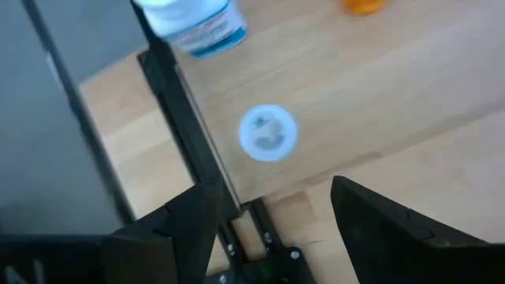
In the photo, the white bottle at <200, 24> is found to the left of the gripper.
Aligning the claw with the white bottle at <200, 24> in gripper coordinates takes 3.9 cm to the left and 6.9 cm up.
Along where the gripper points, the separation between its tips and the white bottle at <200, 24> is 5.4 cm.
